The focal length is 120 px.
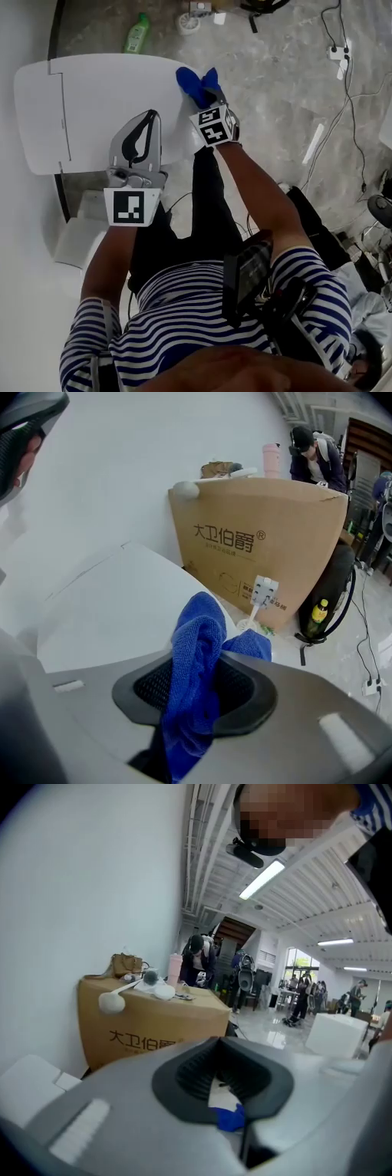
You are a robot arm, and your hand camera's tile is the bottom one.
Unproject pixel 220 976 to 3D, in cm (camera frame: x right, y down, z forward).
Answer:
(71.3, -10.0, 324.4)

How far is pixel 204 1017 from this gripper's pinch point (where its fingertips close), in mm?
477

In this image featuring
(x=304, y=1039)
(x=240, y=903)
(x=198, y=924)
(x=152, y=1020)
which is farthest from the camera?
(x=198, y=924)

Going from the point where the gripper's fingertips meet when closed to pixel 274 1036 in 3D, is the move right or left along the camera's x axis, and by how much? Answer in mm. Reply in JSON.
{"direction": "right", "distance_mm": 1385}

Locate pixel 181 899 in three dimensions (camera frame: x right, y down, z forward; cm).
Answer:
(-41.1, -203.1, 258.0)

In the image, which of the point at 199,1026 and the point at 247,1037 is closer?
the point at 199,1026

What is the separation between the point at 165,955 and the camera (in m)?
2.693

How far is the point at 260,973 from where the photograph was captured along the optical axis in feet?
10.339

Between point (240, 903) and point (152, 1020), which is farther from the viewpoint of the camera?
point (240, 903)

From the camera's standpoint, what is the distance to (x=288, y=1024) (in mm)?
2202

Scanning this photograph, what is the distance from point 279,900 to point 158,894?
2.584 m

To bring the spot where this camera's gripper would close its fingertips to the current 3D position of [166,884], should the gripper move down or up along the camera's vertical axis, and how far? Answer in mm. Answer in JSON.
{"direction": "up", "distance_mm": 1386}

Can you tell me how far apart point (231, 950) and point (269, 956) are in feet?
4.966

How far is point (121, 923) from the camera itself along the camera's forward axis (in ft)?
2.606

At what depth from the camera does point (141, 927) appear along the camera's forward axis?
3.771 ft

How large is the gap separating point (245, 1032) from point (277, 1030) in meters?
0.910

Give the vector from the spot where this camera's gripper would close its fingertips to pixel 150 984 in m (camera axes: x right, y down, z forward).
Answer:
(-0.307, -0.023, 0.595)

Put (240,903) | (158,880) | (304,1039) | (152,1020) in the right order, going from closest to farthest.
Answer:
1. (152,1020)
2. (158,880)
3. (304,1039)
4. (240,903)

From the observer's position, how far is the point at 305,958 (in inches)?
130.44

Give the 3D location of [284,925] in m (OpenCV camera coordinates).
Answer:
(2.782, -1.802, 2.821)

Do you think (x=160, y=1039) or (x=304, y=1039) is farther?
(x=304, y=1039)

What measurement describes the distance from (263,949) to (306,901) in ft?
6.544

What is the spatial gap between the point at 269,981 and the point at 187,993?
3.358m

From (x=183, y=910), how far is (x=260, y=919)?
2347mm

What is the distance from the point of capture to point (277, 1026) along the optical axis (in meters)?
2.091

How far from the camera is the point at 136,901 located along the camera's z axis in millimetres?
881

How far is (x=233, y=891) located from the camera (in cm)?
206.7
